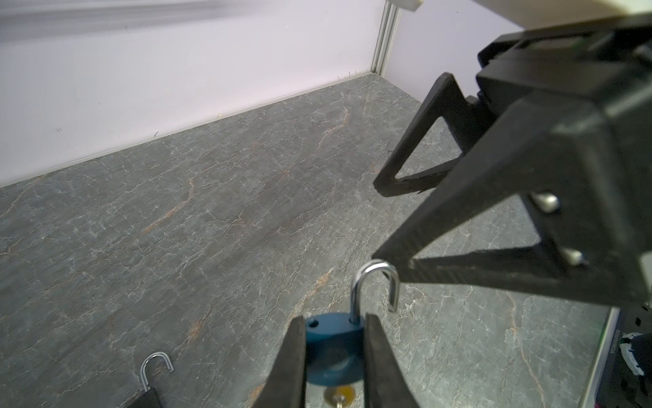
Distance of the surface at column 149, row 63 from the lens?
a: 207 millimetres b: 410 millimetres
b

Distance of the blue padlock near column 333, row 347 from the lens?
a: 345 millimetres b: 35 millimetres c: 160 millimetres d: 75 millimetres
d

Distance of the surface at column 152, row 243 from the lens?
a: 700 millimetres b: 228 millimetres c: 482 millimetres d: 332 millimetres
d

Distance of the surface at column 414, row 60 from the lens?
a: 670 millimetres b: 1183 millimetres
a

